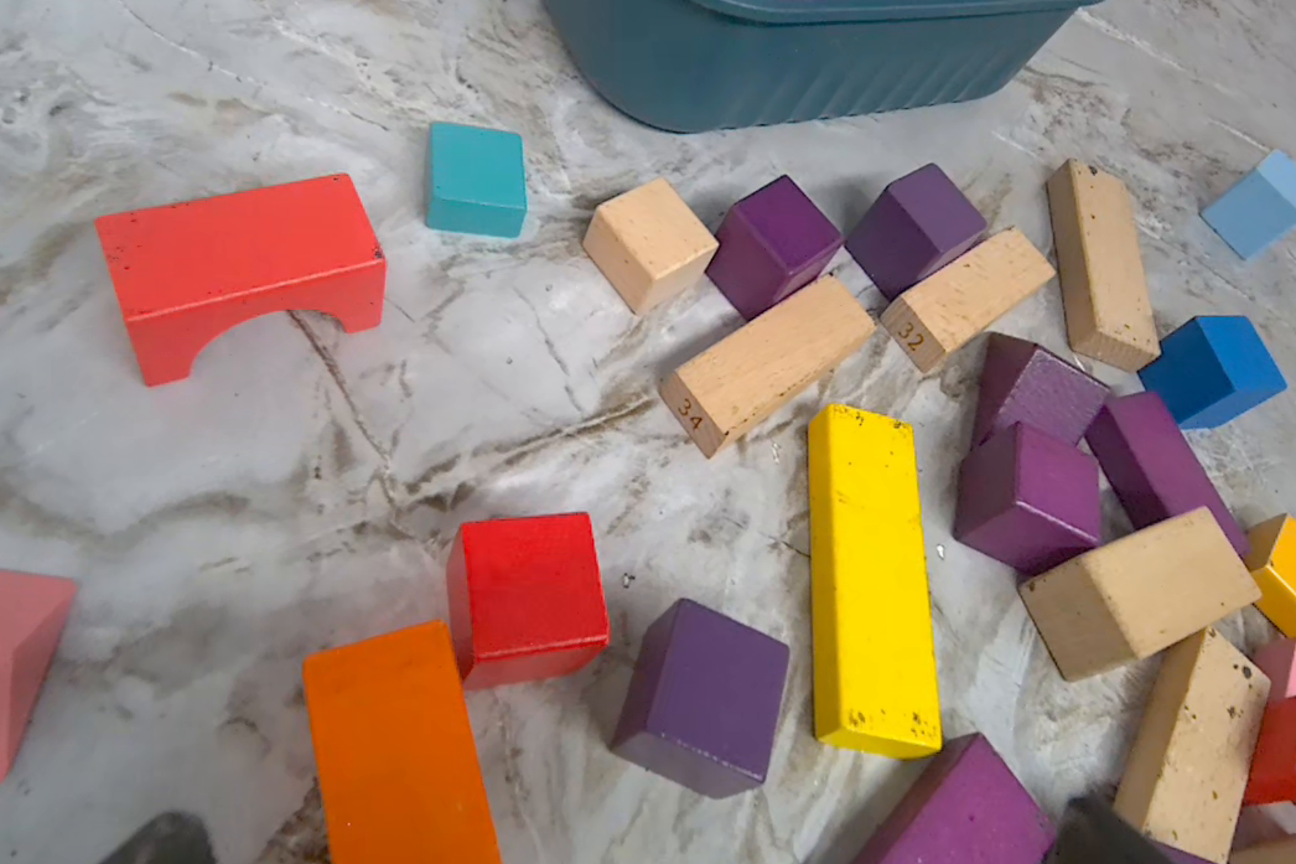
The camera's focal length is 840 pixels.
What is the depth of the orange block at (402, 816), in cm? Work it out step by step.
Real span ~ 2.8 cm
Opposite edges: (328, 834), (486, 797)
Span in pixels = sqrt((486 - 328)**2 + (834 - 797)**2) = 162 px
Distance = focal length * real span / span in pixels = 840 * 2.8 / 162 = 14.5 cm
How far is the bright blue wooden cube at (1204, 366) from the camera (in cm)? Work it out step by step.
Real span ~ 3.5 cm
Opposite edges: (1182, 327), (1234, 416)
Span in pixels = sqrt((1234 - 1182)**2 + (416 - 327)**2) = 103 px
Distance = focal length * real span / span in pixels = 840 * 3.5 / 103 = 28.5 cm
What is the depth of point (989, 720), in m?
0.233
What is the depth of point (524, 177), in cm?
25.1
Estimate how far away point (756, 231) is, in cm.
25.0
